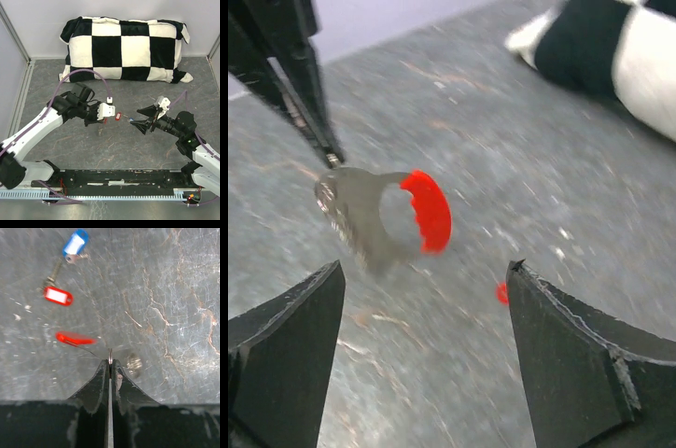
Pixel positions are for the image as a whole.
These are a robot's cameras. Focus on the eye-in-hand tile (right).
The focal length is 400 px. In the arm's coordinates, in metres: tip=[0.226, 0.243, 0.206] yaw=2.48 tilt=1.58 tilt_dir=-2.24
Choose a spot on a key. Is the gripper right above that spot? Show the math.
Key: at (352, 220)
Going straight down, the gripper lands at: (456, 417)
Gap right in the picture ≈ -0.050 m
Gap up in the picture ≈ 0.074 m
Picture right, in the arm's axes = (cos(yaw), sin(yaw)) = (cos(2.48), sin(2.48)) = (-0.789, 0.614)
Picture up, in the arm's axes = (-sin(yaw), cos(yaw)) = (-0.614, -0.789)
Move = gap right * picture right + gap up * picture up = -0.050 * (-0.789, 0.614) + 0.074 * (-0.614, -0.789) = (-0.006, -0.089) m
Goal = tip + move = (0.226, 0.243) + (-0.006, -0.089) = (0.220, 0.154) m
Length of the move = sqrt((-0.006)^2 + (-0.089)^2) = 0.089 m
Lined up (within 0.02 m)? 0.089 >= 0.02, so no
